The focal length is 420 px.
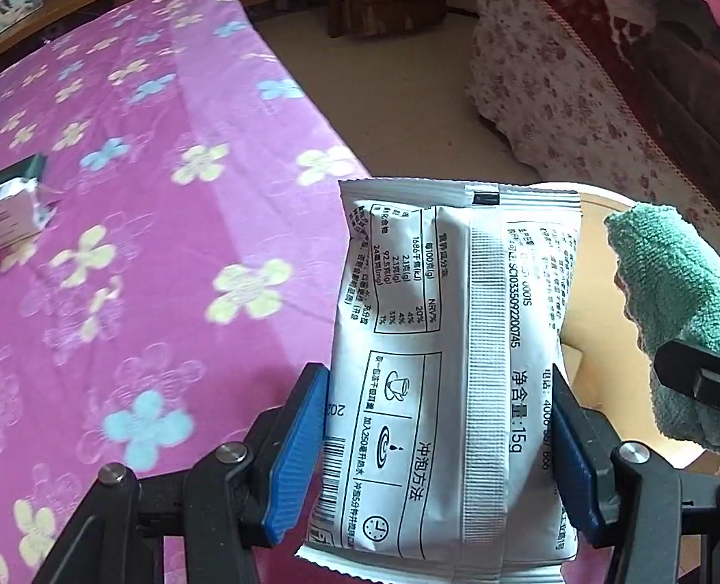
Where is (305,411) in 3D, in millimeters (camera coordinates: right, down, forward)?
(-14, 29, 98)

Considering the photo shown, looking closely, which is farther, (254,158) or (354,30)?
(354,30)

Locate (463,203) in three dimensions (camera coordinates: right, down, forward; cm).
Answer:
(3.3, -2.8, 13.0)

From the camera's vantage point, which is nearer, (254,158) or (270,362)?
(270,362)

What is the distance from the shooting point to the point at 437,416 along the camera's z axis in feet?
0.322

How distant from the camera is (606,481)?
0.065 meters

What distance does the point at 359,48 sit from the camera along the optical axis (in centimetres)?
119.0

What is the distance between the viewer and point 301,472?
8.9 centimetres

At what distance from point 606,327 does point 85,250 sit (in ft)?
1.654

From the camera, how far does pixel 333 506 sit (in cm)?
9.8

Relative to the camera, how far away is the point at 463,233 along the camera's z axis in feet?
0.379

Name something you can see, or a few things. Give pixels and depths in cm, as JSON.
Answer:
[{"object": "white sachet", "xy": [456, 384], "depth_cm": 9.9}]

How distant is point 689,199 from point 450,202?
0.540m

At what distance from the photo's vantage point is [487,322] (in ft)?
0.338

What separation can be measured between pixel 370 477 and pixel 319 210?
0.152 metres

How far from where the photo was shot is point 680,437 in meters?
0.116

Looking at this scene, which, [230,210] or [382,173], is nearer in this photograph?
[230,210]

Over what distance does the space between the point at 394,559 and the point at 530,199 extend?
0.119 m
